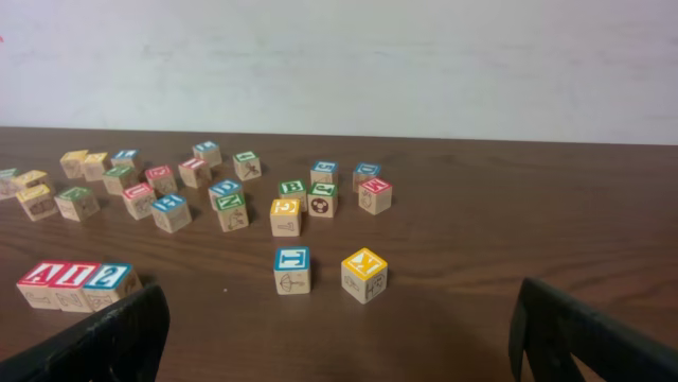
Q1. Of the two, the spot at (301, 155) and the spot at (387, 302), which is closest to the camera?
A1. spot at (387, 302)

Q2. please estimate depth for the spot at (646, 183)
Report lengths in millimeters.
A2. 466

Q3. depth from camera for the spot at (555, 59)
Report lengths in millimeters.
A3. 522

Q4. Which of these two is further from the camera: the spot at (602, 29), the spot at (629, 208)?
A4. spot at (602, 29)

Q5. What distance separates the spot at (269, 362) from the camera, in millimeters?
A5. 257

